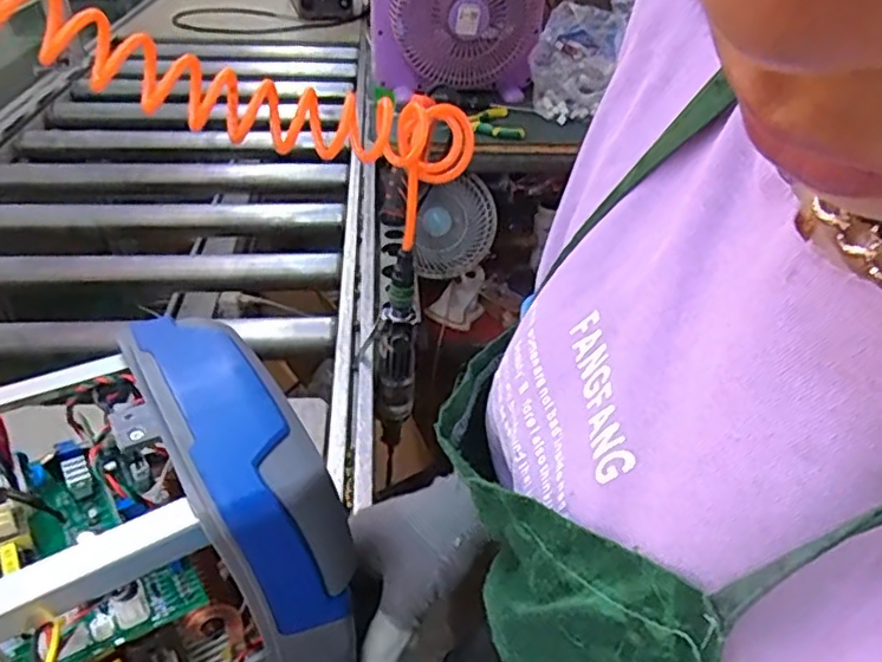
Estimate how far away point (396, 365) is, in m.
0.730
